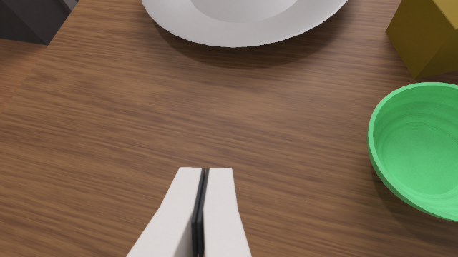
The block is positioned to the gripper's right.
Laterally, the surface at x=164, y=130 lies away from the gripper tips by 5 cm to the left.
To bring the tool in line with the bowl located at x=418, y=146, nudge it right.
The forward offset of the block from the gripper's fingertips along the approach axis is 14 cm.
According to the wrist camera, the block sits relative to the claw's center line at 4 cm up.
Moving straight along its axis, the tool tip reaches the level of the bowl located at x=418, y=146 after 10 cm.
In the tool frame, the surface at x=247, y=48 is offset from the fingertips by 2 cm to the right, 2 cm up and 20 cm forward.
